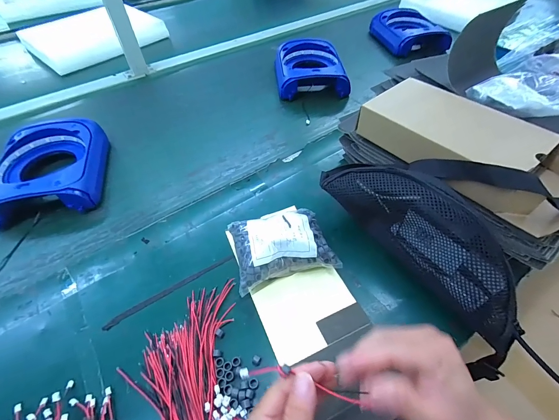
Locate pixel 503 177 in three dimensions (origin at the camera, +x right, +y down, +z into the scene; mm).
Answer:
(261, -38, 332)

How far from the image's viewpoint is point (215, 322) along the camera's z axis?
1.166 feet

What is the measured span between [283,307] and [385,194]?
0.20 meters

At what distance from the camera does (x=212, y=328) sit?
0.35 metres

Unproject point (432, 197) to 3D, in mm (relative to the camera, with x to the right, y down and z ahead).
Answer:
(176, -15, 329)

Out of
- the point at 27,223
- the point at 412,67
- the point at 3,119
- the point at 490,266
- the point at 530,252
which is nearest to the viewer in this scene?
the point at 490,266

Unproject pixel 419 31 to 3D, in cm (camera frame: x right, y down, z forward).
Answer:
(37.4, -47.6, 75.9)

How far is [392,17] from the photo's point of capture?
0.85m

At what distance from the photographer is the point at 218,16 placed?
48.19 inches

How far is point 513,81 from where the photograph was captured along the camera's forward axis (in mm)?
437

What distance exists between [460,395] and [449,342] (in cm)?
3.5

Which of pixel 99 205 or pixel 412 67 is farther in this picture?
pixel 412 67

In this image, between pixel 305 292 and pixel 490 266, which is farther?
pixel 305 292

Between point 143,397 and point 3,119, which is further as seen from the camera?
point 3,119

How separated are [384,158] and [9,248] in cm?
61.1

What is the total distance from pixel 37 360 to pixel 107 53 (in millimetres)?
824

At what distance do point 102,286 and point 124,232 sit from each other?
0.302ft

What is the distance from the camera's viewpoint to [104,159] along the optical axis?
54.0cm

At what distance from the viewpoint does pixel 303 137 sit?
59.0 centimetres

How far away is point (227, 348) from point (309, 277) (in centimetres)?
13.6

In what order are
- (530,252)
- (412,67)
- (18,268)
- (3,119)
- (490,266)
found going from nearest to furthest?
(490,266) < (530,252) < (18,268) < (412,67) < (3,119)

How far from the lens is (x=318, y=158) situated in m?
0.55

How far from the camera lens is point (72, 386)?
0.32m
